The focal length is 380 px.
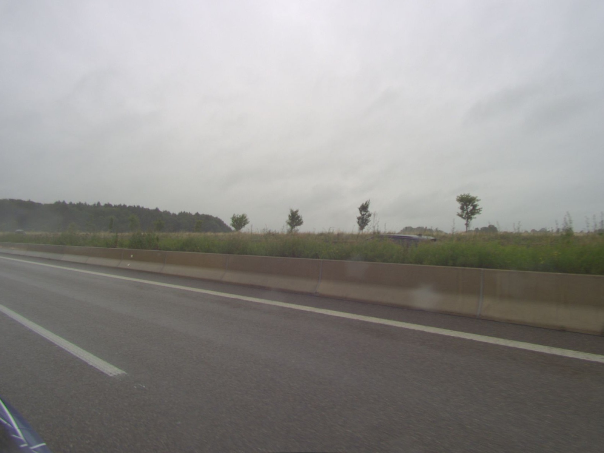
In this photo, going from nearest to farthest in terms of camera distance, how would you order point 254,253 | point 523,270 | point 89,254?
point 523,270
point 254,253
point 89,254

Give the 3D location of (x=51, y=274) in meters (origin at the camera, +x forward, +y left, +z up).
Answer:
(14.05, 9.25, -1.72)

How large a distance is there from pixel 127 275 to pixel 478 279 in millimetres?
11356

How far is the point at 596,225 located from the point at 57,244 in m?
25.5

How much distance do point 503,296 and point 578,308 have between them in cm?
97

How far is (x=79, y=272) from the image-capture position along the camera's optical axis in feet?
48.3

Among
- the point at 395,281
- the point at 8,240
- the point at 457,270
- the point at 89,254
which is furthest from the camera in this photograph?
the point at 8,240

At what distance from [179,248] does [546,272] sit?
11.0m

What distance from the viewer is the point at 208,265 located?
1145 cm

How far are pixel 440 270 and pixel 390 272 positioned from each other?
100 cm

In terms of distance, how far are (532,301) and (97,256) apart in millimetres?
17120

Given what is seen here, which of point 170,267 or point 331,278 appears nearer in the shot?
point 331,278

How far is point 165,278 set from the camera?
12.5 meters

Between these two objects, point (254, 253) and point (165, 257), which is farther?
point (165, 257)

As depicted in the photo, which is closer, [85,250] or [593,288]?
[593,288]

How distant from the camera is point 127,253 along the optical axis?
15.2 m

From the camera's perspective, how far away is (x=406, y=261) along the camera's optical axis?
7.56 metres

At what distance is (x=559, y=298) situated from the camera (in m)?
5.56

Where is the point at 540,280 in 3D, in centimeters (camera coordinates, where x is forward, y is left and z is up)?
(574, -365, -81)

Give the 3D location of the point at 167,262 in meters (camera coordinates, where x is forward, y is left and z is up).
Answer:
(13.10, 4.67, -1.20)

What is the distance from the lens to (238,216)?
167 feet

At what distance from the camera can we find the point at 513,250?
21.5 ft

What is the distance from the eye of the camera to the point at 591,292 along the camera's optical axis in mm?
5287
